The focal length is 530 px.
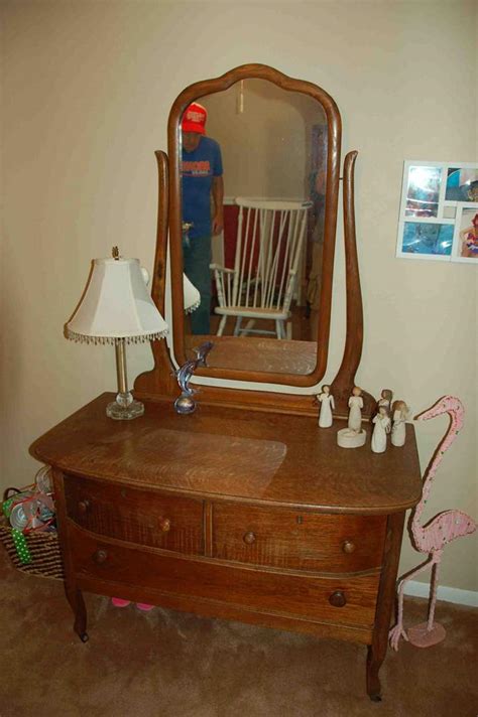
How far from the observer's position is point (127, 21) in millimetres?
1748

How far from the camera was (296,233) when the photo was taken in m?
1.72

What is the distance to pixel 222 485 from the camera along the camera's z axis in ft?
4.66

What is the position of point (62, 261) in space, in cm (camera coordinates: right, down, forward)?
(-69, -38, 204)

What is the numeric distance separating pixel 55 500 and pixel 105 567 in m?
0.27

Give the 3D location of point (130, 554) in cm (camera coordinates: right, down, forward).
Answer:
(-34, 61, 164)

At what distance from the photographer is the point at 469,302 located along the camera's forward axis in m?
1.74

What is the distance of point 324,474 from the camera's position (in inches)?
58.3

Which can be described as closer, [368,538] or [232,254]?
[368,538]

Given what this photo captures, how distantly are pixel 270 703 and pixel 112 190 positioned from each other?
5.93 feet

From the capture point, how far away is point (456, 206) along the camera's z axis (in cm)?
166

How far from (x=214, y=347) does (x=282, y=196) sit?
0.57 meters

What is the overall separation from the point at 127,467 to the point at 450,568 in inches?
52.8

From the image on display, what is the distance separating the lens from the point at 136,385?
1975 millimetres

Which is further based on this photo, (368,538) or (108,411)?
(108,411)

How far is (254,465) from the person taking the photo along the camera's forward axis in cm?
152

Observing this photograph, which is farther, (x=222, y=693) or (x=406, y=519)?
(x=406, y=519)

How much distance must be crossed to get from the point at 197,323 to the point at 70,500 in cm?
73

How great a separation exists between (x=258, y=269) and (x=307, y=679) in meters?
1.37

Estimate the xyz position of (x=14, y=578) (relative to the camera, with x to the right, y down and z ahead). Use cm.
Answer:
(-93, 91, 217)

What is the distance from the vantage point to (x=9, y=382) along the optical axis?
89.9 inches
